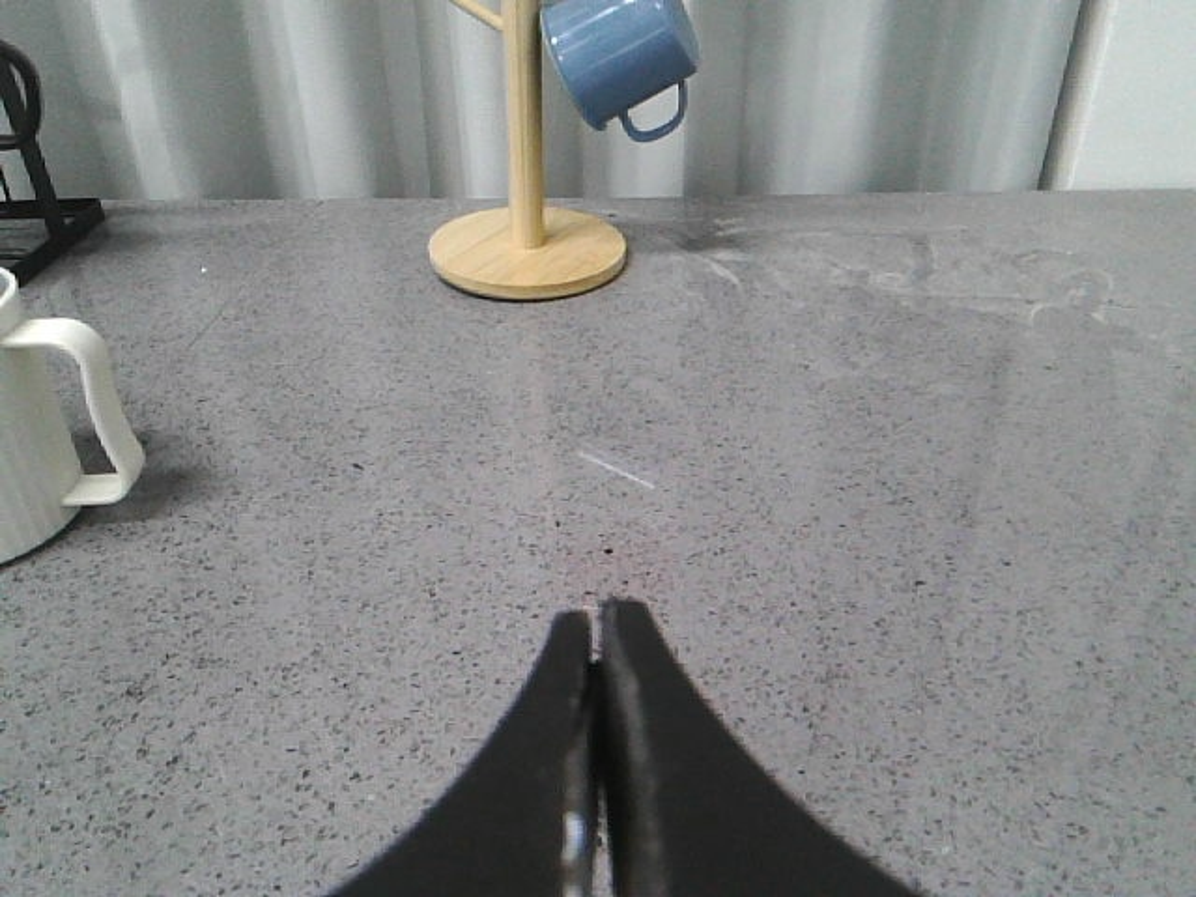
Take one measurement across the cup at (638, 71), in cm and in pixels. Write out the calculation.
Physical size ≈ 7.6 cm
Edges: (559, 71), (694, 71)
Size in the image = 694 − 559 = 135 px
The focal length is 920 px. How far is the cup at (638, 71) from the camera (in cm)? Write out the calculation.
Depth = focal length × physical size / size in the image = 920 × 7.6 / 135 = 51.8 cm
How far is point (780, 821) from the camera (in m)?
0.069
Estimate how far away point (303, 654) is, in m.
0.313
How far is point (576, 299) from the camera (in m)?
0.550
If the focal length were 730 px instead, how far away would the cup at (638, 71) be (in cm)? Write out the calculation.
Depth = focal length × physical size / size in the image = 730 × 7.6 / 135 = 41.1 cm
